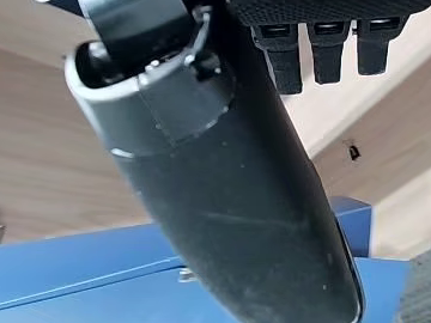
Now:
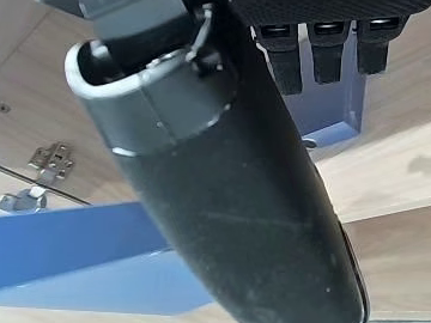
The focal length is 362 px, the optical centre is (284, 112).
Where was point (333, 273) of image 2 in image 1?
on the gripper
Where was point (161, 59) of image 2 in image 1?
on the gripper
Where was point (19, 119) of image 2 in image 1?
out of view
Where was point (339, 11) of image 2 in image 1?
on the gripper
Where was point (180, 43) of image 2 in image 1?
on the gripper
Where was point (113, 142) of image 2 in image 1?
on the gripper
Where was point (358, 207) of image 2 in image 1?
hidden
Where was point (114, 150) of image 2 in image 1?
on the gripper
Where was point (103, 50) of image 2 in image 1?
on the gripper
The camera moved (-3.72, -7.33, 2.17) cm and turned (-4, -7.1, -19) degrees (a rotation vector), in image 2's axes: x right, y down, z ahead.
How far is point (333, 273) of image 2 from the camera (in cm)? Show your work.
Same point in image 1: it moves with the camera, so can't triangulate
Depth ≈ 8.3 cm
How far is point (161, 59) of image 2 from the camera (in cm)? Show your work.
Same point in image 1: it moves with the camera, so can't triangulate
Depth ≈ 5.9 cm
